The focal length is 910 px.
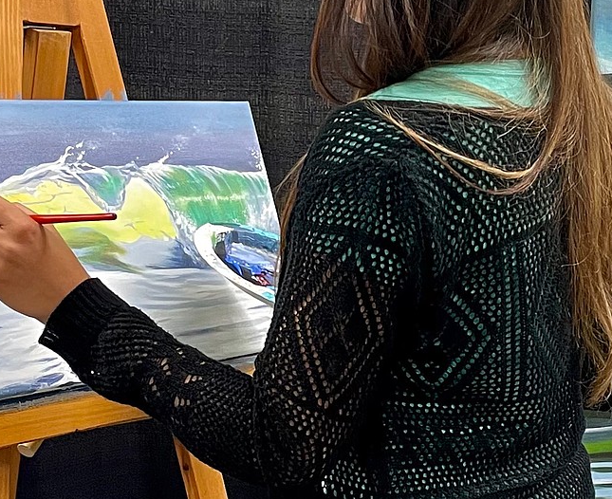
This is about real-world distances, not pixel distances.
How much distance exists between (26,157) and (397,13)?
1.65 feet

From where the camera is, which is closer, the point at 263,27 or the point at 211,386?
the point at 211,386

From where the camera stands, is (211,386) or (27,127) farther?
(27,127)

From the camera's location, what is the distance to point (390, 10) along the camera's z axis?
2.34 ft

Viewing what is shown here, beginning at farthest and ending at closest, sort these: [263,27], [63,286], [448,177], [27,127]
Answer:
[263,27] → [27,127] → [63,286] → [448,177]

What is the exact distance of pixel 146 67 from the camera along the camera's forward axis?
155 cm

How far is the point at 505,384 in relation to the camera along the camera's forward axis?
0.74 metres

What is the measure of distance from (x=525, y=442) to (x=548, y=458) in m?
0.04

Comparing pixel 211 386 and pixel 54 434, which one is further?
pixel 54 434

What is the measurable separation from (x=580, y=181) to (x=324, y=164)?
0.23 m

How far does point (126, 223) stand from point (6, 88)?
0.21 m

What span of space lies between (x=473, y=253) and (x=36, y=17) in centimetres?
65

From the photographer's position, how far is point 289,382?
0.68 metres

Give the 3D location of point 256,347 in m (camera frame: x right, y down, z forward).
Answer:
(-0.06, 0.12, 1.16)

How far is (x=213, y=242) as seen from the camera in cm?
116

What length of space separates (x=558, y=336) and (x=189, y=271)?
0.50 meters

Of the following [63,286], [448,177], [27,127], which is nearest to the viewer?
[448,177]

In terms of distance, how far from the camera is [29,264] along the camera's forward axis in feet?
2.68

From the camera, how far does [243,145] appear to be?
4.06 feet

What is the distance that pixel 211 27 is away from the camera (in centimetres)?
157

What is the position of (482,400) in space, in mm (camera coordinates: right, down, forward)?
(140, 120, 745)

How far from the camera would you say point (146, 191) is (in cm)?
112

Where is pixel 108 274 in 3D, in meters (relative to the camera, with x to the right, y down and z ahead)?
(-0.23, 0.03, 1.06)
